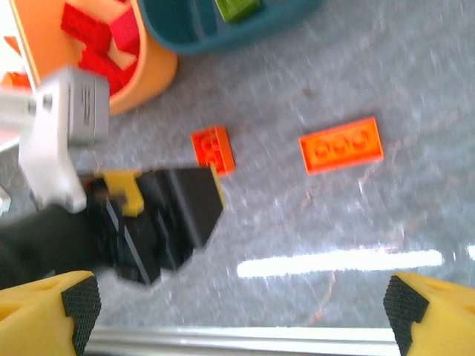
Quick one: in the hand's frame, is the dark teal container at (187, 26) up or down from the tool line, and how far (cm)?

8.1 cm up

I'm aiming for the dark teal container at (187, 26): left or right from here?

left

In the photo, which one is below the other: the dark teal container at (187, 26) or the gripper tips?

the gripper tips

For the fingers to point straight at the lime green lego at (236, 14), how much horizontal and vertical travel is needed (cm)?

0.4 cm to the left, 8.9 cm up

